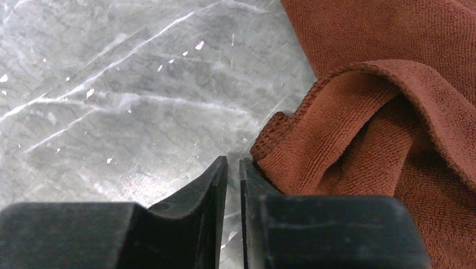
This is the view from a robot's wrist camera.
Where does the brown towel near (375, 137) sit, left or right, with respect to the gripper?
Right

